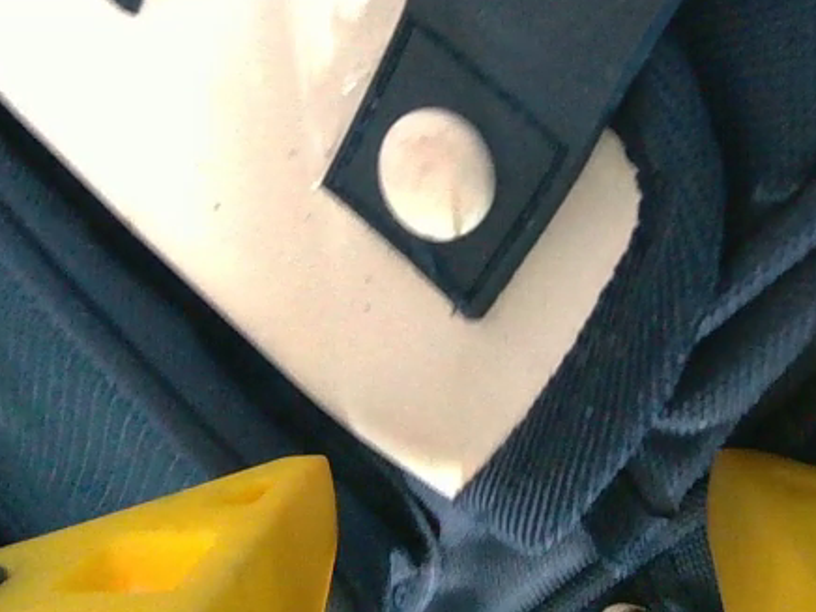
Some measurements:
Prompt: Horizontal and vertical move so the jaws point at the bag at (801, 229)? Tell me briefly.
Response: Move the gripper 1.0 inches right and 1.6 inches up.

